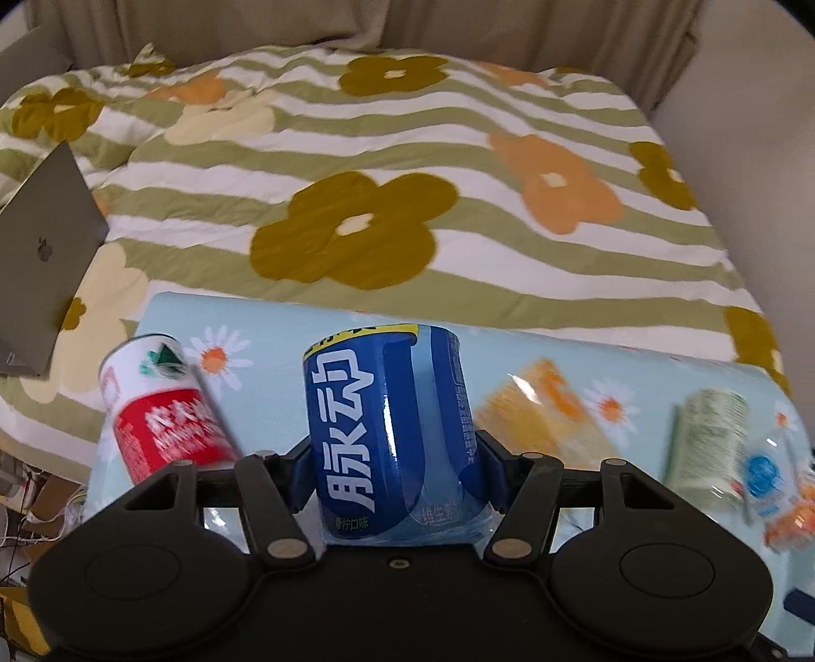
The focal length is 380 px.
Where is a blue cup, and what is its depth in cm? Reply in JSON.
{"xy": [387, 432], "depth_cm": 10.8}
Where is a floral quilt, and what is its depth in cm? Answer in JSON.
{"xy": [356, 167], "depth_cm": 58.8}
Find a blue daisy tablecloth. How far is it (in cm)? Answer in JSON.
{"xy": [286, 318], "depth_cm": 25.5}
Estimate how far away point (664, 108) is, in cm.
82.5
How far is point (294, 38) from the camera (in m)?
0.807
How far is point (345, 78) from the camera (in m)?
0.739
